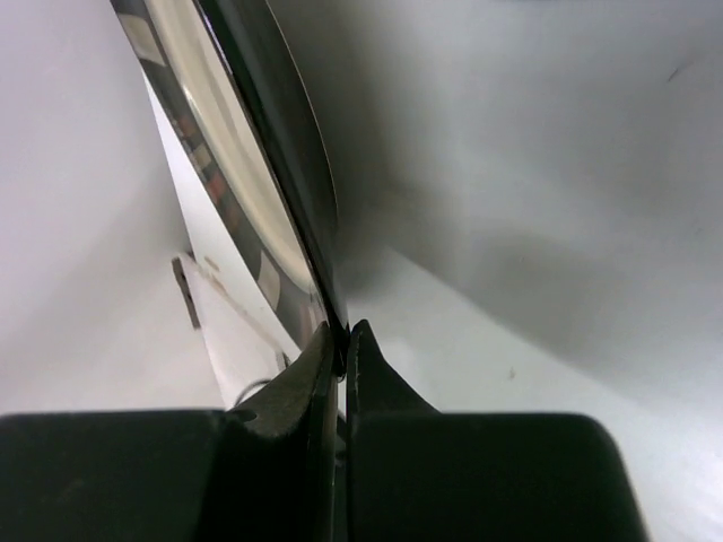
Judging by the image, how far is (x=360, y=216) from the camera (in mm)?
176

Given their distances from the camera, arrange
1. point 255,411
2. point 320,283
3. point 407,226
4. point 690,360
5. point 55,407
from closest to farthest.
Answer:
point 255,411, point 690,360, point 320,283, point 407,226, point 55,407

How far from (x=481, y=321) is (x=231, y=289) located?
0.27 meters

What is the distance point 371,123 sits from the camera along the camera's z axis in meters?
0.15

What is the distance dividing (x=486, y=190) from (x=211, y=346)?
439 millimetres

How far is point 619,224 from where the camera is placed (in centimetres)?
9.9

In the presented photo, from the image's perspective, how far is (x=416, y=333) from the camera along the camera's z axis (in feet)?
0.59

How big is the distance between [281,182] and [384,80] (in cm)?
5.0

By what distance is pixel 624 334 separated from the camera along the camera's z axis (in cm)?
10.8

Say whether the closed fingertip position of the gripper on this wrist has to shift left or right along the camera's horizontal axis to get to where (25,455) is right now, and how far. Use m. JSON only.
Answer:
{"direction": "left", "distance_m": 0.019}

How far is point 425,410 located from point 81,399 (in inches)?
19.24

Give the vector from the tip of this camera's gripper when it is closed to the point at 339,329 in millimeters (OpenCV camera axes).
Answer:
(-2, -3, -17)

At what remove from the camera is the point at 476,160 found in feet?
0.40

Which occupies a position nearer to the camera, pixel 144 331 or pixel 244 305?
pixel 244 305

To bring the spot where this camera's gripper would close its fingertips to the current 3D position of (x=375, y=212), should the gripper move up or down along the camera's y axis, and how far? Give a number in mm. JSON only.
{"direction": "up", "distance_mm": 42}

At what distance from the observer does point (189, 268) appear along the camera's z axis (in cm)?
43.6

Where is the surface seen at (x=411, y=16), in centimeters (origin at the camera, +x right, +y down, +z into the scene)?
(1.3, -6.9, 11.8)

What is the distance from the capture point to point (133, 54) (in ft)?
1.14

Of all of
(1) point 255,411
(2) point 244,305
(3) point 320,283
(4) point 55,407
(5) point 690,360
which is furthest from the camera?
(4) point 55,407

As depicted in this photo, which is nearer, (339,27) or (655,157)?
(655,157)

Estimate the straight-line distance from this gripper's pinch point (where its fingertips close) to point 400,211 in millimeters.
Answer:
45

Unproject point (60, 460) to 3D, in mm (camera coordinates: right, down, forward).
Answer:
(-22, 13, 32)

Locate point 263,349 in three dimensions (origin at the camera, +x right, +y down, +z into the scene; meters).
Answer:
(-0.079, 0.059, 0.353)

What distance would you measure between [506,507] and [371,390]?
60mm

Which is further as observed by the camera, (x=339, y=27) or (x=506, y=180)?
(x=339, y=27)

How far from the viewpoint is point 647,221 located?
94mm

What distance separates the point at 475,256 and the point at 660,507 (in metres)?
0.09
